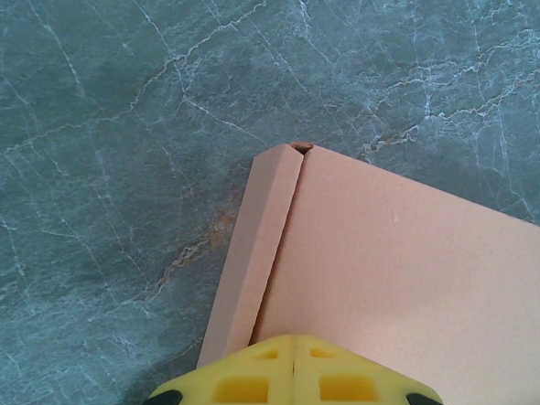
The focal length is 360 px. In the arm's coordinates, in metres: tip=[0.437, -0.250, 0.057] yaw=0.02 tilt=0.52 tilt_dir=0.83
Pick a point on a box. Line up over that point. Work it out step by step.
Box: pixel (442, 288)
Where the gripper would land: (251, 306)
Offset right in the image ≈ 0.047 m
Offset up in the image ≈ 0.013 m
Image right, in the arm's axes = (cos(yaw), sin(yaw)) = (cos(0.02), sin(0.02)) = (1.000, 0.020)
Image up, in the arm's axes = (-sin(yaw), cos(yaw)) = (-0.020, 1.000)
Move = offset right × image right + offset up × image up = 0.047 × (1.000, 0.020) + 0.013 × (-0.020, 1.000) = (0.047, 0.014) m
Target = tip + move = (0.437, -0.250) + (0.047, 0.014) = (0.484, -0.236) m
Distance to move = √(0.047² + 0.014²) = 0.049 m
Lined up before moving (within 0.02 m)? 0.049 ≥ 0.02, so no
